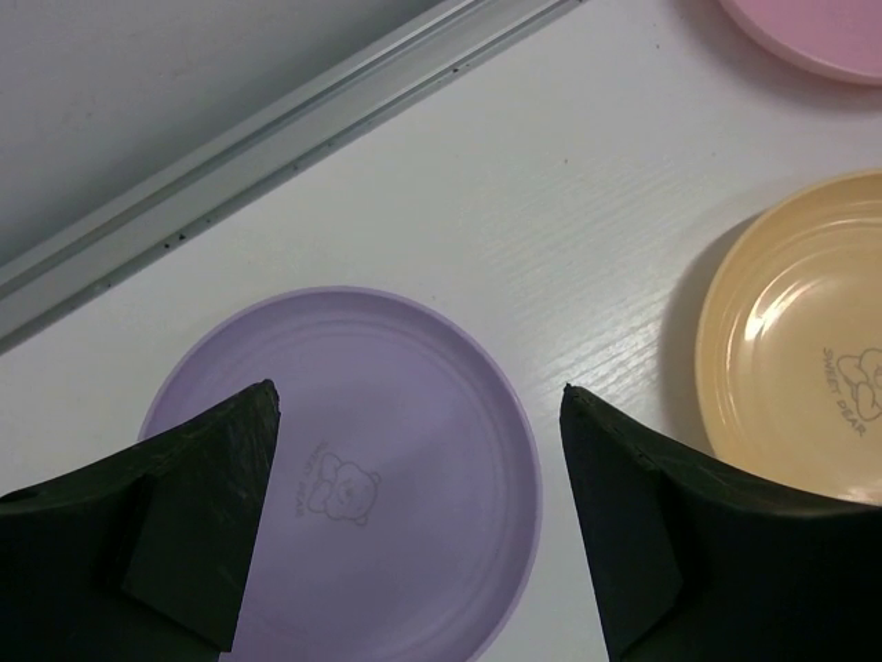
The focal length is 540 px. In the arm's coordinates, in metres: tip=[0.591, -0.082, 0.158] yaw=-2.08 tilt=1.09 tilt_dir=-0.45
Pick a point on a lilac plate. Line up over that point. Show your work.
Lilac plate: at (400, 531)
Spot straight below the gripper: (458, 422)
Offset right in the image: about -0.030 m
Offset up in the image: about -0.053 m
Image right, in the arm's axes = (cos(yaw), sin(yaw)) = (cos(-2.08), sin(-2.08)) = (-0.487, -0.873)
Image up, in the arm's axes = (-sin(yaw), cos(yaw)) = (0.873, -0.487)
Move = offset right * image right + offset up * image up = -0.030 * (-0.487, -0.873) + (-0.053) * (0.873, -0.487) = (-0.032, 0.052) m
Target = tip + move = (0.591, -0.082) + (-0.032, 0.052) = (0.559, -0.030) m
Length of the move = sqrt((-0.032)^2 + 0.052^2) = 0.061 m
Lined up before the move (within 0.02 m)? 0.061 >= 0.02, so no
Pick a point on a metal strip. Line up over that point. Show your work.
Metal strip: at (105, 247)
Spot straight below the gripper: (458, 422)
Offset right in the image: about -0.202 m
Offset up in the image: about 0.100 m
Image right, in the arm's axes = (cos(yaw), sin(yaw)) = (cos(-2.08), sin(-2.08)) = (-0.487, -0.873)
Image up, in the arm's axes = (-sin(yaw), cos(yaw)) = (0.873, -0.487)
Move = offset right * image right + offset up * image up = -0.202 * (-0.487, -0.873) + 0.100 * (0.873, -0.487) = (0.186, 0.128) m
Target = tip + move = (0.591, -0.082) + (0.186, 0.128) = (0.777, 0.046) m
Length of the move = sqrt(0.186^2 + 0.128^2) = 0.226 m
Lined up before the move (within 0.02 m)? 0.226 >= 0.02, so no
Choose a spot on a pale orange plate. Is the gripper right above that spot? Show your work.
Pale orange plate: at (788, 352)
Spot straight below the gripper: (458, 422)
Offset right in the image: about 0.168 m
Offset up in the image: about 0.033 m
Image right, in the arm's axes = (cos(yaw), sin(yaw)) = (cos(-2.08), sin(-2.08)) = (-0.487, -0.873)
Image up, in the arm's axes = (-sin(yaw), cos(yaw)) = (0.873, -0.487)
Move = offset right * image right + offset up * image up = 0.168 * (-0.487, -0.873) + 0.033 * (0.873, -0.487) = (-0.053, -0.163) m
Target = tip + move = (0.591, -0.082) + (-0.053, -0.163) = (0.538, -0.245) m
Length of the move = sqrt((-0.053)^2 + (-0.163)^2) = 0.171 m
Lined up (within 0.02 m)? 0.171 >= 0.02, so no
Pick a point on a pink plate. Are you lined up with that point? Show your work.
Pink plate: at (831, 37)
Spot straight below the gripper: (458, 422)
Offset right in the image: about 0.207 m
Offset up in the image: about 0.205 m
Image right, in the arm's axes = (cos(yaw), sin(yaw)) = (cos(-2.08), sin(-2.08)) = (-0.487, -0.873)
Image up, in the arm's axes = (-sin(yaw), cos(yaw)) = (0.873, -0.487)
Move = offset right * image right + offset up * image up = 0.207 * (-0.487, -0.873) + 0.205 * (0.873, -0.487) = (0.078, -0.281) m
Target = tip + move = (0.591, -0.082) + (0.078, -0.281) = (0.669, -0.363) m
Length of the move = sqrt(0.078^2 + (-0.281)^2) = 0.292 m
Lined up (within 0.02 m)? 0.292 >= 0.02, so no
